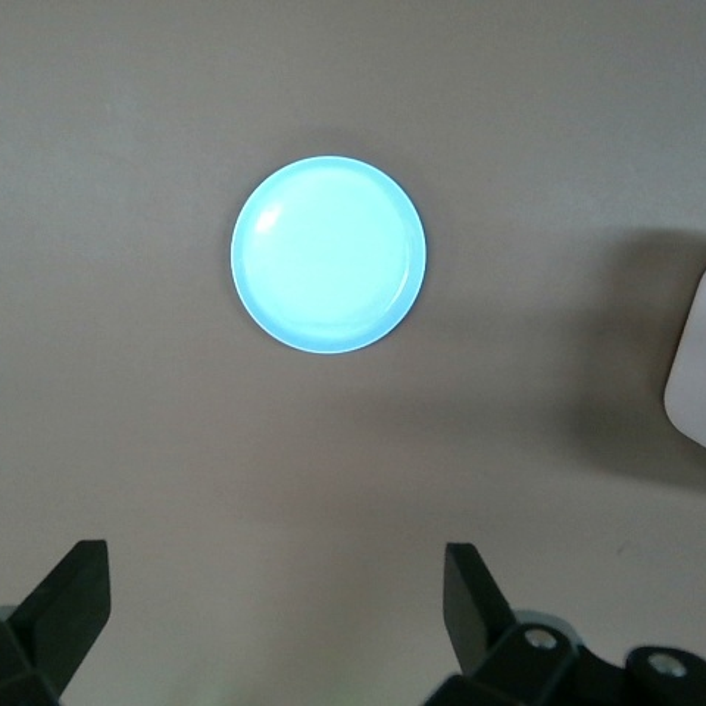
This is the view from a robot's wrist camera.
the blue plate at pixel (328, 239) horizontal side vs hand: right
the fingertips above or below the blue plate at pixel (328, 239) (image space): below
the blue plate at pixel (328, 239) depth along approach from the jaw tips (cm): 40.5
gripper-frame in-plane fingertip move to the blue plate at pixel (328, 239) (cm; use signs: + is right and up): [2.6, 14.4]
